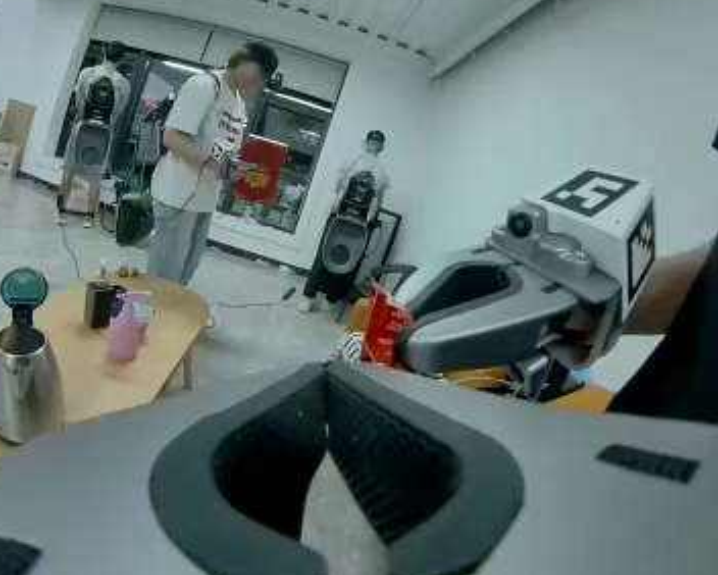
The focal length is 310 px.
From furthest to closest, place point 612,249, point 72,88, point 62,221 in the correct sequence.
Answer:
point 72,88
point 62,221
point 612,249

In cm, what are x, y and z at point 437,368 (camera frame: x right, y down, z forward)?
(3.7, 3.9, 14.8)

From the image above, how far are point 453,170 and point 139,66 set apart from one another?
154.62 inches

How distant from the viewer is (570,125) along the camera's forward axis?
1383 mm

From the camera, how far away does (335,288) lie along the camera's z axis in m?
2.744

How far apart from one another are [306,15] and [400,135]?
70.83 inches

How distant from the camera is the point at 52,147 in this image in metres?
2.524

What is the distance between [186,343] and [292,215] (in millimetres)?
2882

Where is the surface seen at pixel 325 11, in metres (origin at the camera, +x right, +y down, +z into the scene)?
(-0.297, -2.902, 2.426)

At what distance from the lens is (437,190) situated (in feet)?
9.183

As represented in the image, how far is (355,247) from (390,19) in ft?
7.635

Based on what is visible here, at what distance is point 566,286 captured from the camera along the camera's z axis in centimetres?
16.1

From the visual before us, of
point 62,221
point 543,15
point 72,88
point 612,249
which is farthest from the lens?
point 72,88

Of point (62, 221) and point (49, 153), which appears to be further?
point (49, 153)

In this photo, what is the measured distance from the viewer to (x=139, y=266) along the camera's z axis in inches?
83.74

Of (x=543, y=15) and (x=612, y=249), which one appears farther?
(x=543, y=15)

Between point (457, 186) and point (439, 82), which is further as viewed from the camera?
point (439, 82)

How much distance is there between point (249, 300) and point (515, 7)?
299.2 centimetres

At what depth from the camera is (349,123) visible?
3.149 m

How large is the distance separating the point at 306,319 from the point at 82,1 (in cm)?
484.6

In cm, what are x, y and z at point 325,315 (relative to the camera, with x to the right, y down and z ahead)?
(-29.3, 24.6, 272.8)

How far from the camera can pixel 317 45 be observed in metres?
2.742

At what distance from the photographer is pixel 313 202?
3.414 meters
